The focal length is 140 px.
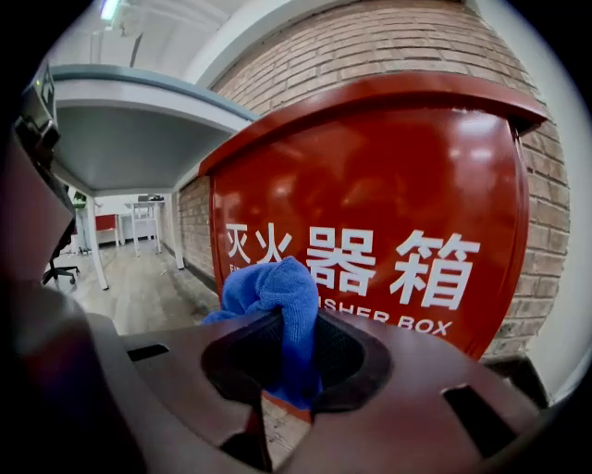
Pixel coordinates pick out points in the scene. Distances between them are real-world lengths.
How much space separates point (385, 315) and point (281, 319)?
0.07 metres

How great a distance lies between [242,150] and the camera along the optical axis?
0.12 metres

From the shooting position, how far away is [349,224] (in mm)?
80

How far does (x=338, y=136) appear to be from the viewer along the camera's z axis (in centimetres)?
7.5

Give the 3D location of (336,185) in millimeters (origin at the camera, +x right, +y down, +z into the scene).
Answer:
(23, -32, 81)

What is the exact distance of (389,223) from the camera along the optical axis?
2.69 inches

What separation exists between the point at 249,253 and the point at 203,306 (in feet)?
2.34

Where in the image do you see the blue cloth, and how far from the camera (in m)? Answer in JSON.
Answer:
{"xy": [270, 285], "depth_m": 0.099}

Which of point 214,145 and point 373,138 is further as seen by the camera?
point 214,145

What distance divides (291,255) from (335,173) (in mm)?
66

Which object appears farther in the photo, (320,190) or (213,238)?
(213,238)

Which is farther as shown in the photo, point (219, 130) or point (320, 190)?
point (219, 130)

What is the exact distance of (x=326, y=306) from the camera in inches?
3.85

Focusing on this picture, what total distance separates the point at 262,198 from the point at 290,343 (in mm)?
116

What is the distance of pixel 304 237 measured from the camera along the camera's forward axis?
0.323ft

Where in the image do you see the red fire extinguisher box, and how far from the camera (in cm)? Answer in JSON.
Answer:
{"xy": [388, 186], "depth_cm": 6.5}

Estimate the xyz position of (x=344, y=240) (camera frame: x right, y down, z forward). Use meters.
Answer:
(0.028, 0.002, 0.083)

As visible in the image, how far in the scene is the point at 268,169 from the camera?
0.11m

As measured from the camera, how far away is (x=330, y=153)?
3.15 inches
